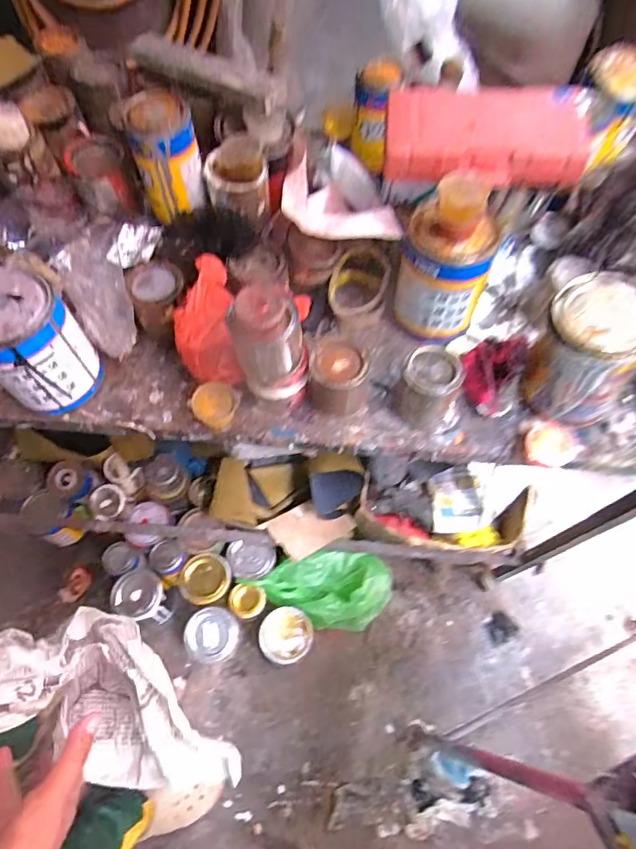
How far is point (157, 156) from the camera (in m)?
0.556
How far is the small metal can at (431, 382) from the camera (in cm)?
57.8
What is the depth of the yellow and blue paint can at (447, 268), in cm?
59.7
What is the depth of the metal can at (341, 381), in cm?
58.2
